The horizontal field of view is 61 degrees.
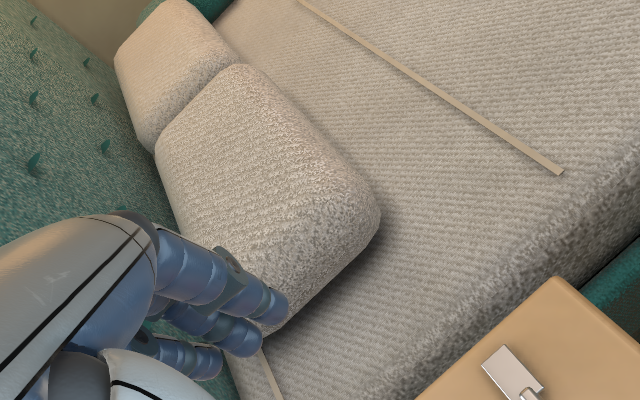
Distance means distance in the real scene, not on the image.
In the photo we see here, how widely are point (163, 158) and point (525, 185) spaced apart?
2.640ft

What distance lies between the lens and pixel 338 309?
36.70 inches

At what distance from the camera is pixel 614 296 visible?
829 millimetres

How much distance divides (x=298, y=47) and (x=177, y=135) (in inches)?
17.01

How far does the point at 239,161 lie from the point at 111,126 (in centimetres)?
72.8

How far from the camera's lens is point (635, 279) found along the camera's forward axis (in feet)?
2.709

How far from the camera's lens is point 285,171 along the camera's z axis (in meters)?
0.949

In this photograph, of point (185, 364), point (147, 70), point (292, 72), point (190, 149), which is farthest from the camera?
point (147, 70)

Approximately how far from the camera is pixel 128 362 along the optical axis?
0.081 metres

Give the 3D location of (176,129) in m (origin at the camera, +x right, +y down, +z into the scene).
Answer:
(-0.339, -0.167, 1.287)

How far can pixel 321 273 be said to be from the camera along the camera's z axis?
2.917 feet

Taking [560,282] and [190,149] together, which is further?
[190,149]

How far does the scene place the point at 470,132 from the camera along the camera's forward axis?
3.153 feet

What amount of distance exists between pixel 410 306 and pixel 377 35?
0.703 metres

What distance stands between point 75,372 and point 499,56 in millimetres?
1049

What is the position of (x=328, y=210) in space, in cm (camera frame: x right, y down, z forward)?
(1.3, 1.7, 86.4)

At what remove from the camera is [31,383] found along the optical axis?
0.069 m

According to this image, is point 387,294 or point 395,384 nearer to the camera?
point 395,384

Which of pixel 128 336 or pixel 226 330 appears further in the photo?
pixel 226 330

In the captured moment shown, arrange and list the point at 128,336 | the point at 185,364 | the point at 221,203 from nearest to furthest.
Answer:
the point at 128,336
the point at 185,364
the point at 221,203

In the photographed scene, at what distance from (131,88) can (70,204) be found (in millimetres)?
643

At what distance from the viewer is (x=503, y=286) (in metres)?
0.810

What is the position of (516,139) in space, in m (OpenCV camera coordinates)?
(0.319, -0.098, 0.885)
